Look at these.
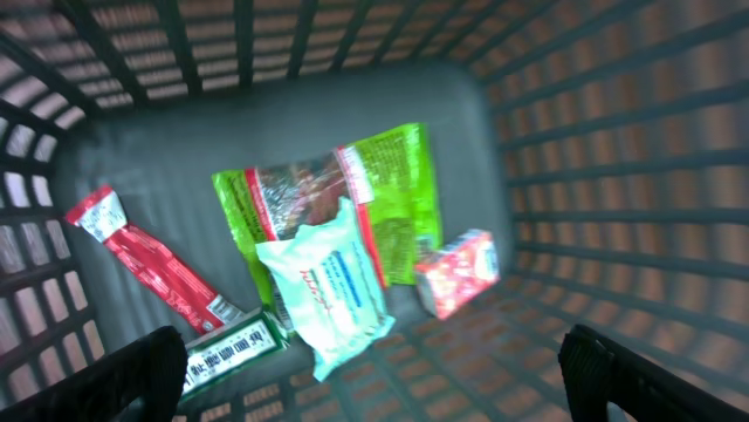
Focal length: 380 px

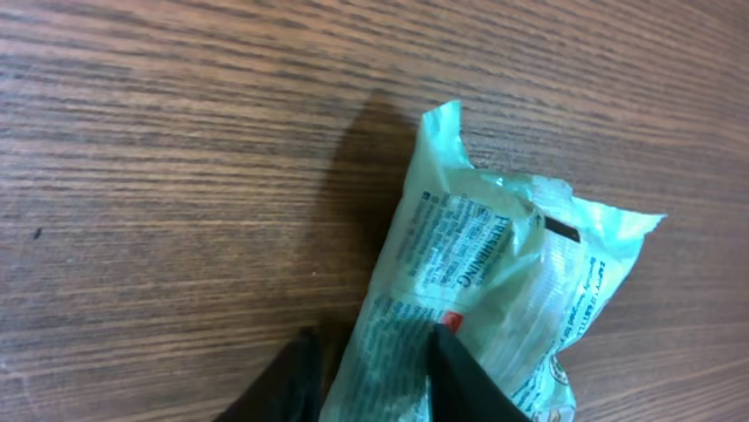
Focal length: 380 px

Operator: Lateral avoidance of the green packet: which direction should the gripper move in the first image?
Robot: Right.
